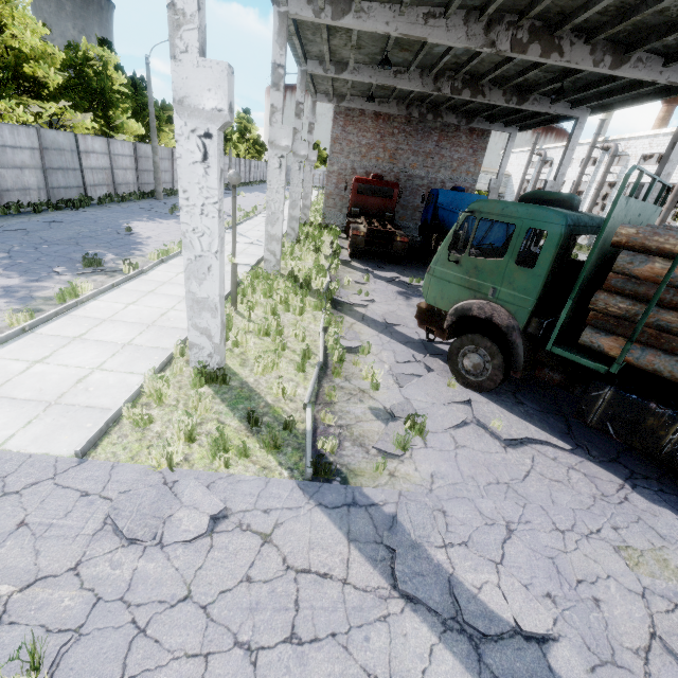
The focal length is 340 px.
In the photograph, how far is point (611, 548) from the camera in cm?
429

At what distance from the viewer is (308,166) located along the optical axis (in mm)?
22922

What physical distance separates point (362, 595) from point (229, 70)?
21.8ft

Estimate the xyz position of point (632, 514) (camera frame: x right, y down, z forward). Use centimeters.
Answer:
(418, 250, 482)

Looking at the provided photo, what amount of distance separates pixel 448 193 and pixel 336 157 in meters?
8.60

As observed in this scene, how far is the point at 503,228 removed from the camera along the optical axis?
1483cm

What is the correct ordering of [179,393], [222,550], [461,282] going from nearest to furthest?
1. [222,550]
2. [179,393]
3. [461,282]

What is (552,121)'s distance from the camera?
18.5 m

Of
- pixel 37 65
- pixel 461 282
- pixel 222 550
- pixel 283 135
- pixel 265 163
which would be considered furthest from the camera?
pixel 265 163

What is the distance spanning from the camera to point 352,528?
4051mm

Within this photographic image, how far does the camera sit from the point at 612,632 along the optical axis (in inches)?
135

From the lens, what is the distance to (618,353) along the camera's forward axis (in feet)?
16.4

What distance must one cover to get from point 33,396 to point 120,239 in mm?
11233

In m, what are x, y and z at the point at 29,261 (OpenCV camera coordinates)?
(-9.66, -2.43, 10.57)

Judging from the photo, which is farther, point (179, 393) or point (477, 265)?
point (477, 265)

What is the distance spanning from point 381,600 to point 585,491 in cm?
371

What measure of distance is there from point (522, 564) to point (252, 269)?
11739 millimetres

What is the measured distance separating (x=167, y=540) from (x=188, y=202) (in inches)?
183

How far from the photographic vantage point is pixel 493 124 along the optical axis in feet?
71.6

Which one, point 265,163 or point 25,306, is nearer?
point 25,306

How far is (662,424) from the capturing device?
4.77 meters

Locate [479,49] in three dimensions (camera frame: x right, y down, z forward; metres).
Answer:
(4.18, -8.63, 10.09)

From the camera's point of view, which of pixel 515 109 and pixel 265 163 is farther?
pixel 265 163
